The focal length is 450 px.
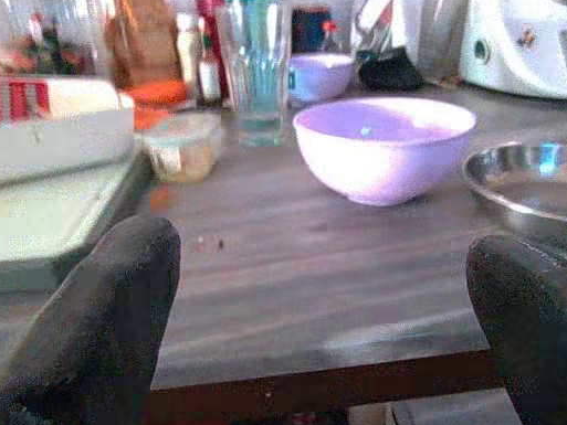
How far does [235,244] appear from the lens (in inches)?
13.53

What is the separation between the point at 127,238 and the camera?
85mm

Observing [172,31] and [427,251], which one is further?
[172,31]

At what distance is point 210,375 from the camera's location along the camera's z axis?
9.33 inches

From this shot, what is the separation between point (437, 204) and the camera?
14.69 inches

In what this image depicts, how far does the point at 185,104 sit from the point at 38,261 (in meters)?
0.481

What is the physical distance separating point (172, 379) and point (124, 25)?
24.42 inches

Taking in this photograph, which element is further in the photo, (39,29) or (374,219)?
(39,29)

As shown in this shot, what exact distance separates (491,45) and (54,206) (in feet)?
1.920

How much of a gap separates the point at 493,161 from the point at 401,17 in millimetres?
486

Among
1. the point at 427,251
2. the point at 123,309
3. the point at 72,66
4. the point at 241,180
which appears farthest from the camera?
the point at 72,66

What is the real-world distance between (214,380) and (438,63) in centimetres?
71.3

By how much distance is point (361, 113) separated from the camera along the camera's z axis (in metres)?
0.411

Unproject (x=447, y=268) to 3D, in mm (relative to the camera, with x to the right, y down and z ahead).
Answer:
(109, 38, 297)

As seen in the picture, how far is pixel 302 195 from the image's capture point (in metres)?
0.406

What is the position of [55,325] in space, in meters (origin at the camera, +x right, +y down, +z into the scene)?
(-0.031, 0.016, 0.062)

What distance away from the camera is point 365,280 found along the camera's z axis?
0.957ft

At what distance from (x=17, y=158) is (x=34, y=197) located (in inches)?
1.77

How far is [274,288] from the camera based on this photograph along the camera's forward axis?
0.291 metres

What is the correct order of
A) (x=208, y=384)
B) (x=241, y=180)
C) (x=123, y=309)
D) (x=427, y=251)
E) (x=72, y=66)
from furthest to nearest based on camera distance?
(x=72, y=66) > (x=241, y=180) > (x=427, y=251) > (x=208, y=384) > (x=123, y=309)

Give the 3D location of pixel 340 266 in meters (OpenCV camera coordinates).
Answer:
(0.040, 0.037, 0.307)

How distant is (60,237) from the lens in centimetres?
30.9

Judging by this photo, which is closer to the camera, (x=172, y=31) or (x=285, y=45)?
(x=285, y=45)
